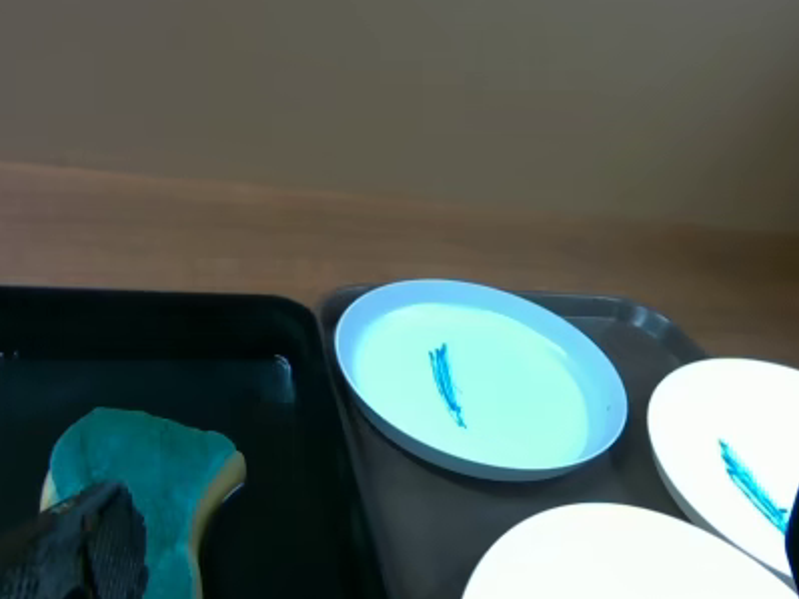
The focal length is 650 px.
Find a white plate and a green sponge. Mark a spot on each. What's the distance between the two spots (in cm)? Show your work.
White plate: at (519, 413), depth ≈ 40.0 cm
Green sponge: at (177, 463), depth ≈ 26.9 cm
Offset in the image plane ≈ 15.3 cm
Depth offset = 40.0 - 26.9 = 13.1 cm
Total distance = sqrt(offset in the image plane^2 + depth offset^2) = sqrt(15.3^2 + 13.1^2) = 20.1 cm
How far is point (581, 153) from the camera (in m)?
0.716
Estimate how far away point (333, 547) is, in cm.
28.9
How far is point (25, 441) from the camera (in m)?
0.293
